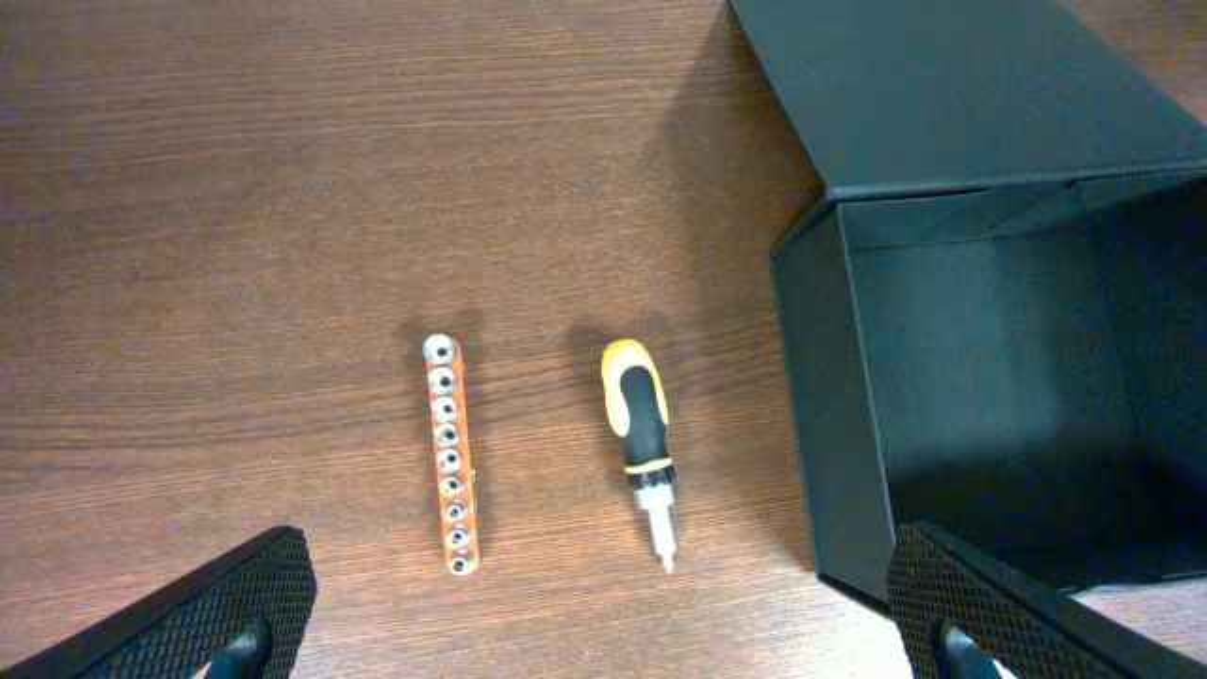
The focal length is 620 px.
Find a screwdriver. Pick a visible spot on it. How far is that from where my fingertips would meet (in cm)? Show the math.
Where the fingertips would meet: at (598, 558), depth ~ 9.5 cm
Screwdriver: at (634, 398), depth ~ 30.2 cm
Forward = object depth - fingertip depth = 30.2 - 9.5 = 20.7 cm
Right of the fingertips ~ 1.5 cm
Down from the fingertips ~ -0.6 cm
Straight-line distance = sqrt(forward**2 + right**2 + down**2) = sqrt(20.7**2 + 1.5**2 + (-0.6)**2) = 20.8 cm
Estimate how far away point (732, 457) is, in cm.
33.2
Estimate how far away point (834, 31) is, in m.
0.350
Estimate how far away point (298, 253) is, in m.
0.335
